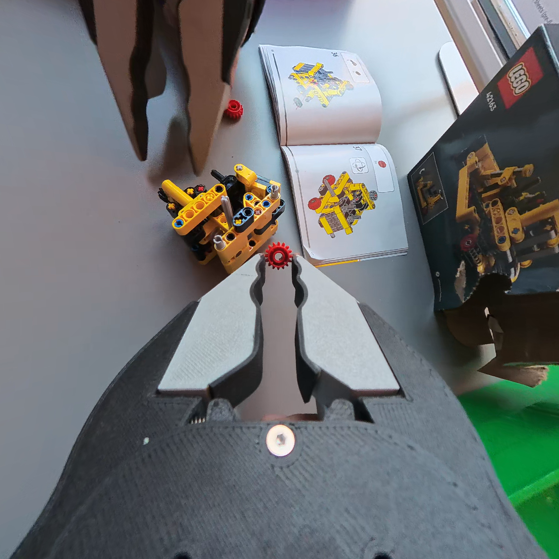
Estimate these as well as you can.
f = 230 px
Question: The surface at (437, 39) is how far from the camera?
Answer: 29.4 centimetres

Question: How much distance separates the camera from the surface at (182, 400)?
Answer: 6.2 centimetres

Question: Q: distance between the surface at (182, 400) and the surface at (41, 399)?
Answer: 16.1 centimetres

Question: distance from camera to the surface at (41, 399)?
Answer: 15.0 centimetres

